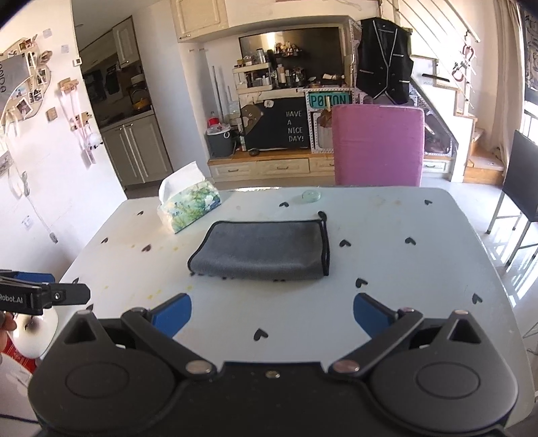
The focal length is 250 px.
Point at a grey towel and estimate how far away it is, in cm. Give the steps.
Pixel: (273, 251)
Opposite edges: (195, 251), (329, 249)
Span in pixels = √((329 - 195)² + (251 - 249)²) = 134 px
Actual span ≈ 29.8 cm
Distance = focal length · actual span / span in pixels = 250 · 29.8 / 134 = 55.6 cm
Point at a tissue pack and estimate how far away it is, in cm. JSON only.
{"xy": [185, 201], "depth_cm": 65.8}
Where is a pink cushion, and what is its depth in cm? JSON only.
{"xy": [378, 143], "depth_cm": 170.9}
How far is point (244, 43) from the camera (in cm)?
189.2
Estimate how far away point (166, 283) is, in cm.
52.2
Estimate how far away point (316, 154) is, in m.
2.136
